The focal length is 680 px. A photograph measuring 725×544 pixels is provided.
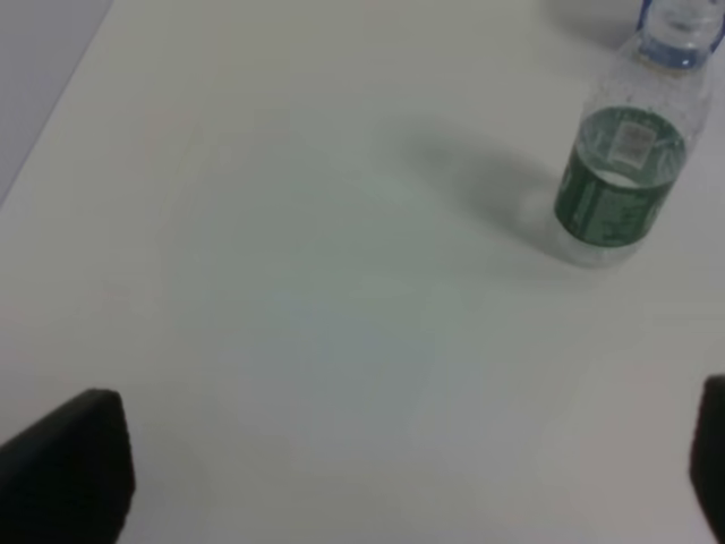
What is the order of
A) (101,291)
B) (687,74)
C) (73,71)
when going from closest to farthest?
(687,74), (101,291), (73,71)

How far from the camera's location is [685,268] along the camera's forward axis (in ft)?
1.396

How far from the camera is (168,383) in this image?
1.208ft

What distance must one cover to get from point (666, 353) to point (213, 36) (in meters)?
0.422

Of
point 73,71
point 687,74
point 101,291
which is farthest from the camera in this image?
point 73,71

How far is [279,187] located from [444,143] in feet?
0.405

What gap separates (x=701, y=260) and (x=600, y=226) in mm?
90

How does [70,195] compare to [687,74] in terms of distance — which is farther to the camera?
[70,195]

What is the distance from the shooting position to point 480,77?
0.538 metres

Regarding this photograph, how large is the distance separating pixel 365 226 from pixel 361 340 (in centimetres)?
8.8

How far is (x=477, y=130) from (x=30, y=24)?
12.55 inches

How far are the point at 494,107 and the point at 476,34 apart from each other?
0.303 ft

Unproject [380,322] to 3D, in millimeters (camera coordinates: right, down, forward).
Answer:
(6, 27, 396)

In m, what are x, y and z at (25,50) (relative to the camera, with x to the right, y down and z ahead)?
(-0.233, -0.153, 0.471)

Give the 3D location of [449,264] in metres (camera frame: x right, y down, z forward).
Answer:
(0.050, -0.007, 0.424)

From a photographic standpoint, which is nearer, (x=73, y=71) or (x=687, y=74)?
(x=687, y=74)

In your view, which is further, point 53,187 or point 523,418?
point 53,187

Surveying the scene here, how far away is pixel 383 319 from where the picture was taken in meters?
0.398

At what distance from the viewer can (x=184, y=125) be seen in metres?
0.503

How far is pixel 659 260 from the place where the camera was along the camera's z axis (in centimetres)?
42.9

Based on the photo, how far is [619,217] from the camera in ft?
1.240

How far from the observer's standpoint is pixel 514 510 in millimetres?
329

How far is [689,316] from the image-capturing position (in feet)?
1.322
